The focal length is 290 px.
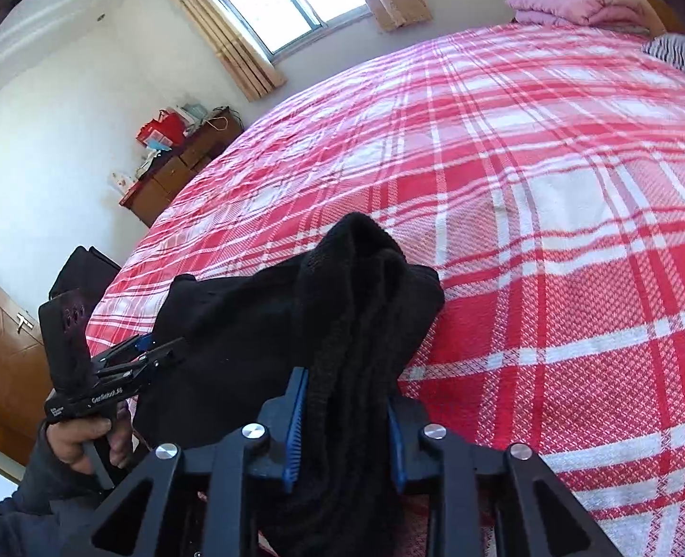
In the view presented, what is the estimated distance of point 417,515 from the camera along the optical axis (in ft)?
0.255

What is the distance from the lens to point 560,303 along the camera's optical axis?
3.63 inches

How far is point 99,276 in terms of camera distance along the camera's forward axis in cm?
157.9

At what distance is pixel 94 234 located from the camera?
1.644 metres

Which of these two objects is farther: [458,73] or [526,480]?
[458,73]

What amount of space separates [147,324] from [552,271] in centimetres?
44.7

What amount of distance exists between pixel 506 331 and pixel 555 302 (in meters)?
0.025

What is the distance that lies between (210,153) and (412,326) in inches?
101.58

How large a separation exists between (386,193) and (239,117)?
8.960ft

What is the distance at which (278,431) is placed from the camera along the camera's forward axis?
0.251 feet

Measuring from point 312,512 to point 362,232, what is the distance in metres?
0.131

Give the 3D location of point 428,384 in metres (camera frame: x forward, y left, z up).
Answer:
(0.110, -0.036, -0.043)

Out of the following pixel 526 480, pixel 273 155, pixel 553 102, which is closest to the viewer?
pixel 526 480

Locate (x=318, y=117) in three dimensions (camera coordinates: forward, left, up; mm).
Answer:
(561, 50, 347)

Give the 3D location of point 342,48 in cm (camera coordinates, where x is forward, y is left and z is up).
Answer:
(170.8, -0.2, 174.7)

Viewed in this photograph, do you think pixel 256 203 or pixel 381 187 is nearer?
pixel 381 187

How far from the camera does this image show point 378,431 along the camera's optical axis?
0.097 m

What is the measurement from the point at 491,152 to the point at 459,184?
0.049 metres

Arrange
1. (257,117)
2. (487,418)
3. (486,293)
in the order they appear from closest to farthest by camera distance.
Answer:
(487,418), (486,293), (257,117)

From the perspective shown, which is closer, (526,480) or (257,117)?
(526,480)

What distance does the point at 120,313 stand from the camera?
43.6cm

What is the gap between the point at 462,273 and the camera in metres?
0.136

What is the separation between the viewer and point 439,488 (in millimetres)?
53
